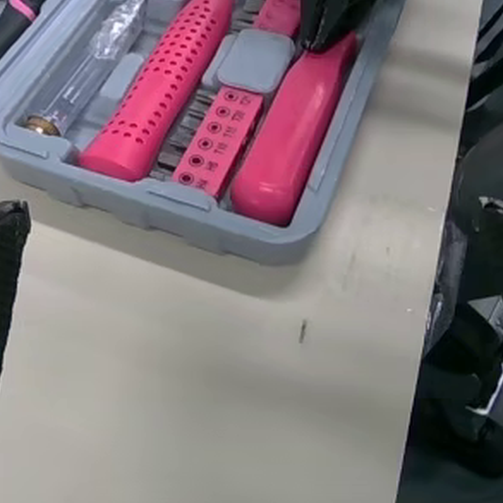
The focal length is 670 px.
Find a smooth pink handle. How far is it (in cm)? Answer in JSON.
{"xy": [270, 181], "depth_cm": 21.0}
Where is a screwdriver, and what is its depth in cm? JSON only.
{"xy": [60, 96], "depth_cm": 24.7}
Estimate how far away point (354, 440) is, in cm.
17.9
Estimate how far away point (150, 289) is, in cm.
21.0
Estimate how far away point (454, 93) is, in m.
0.258
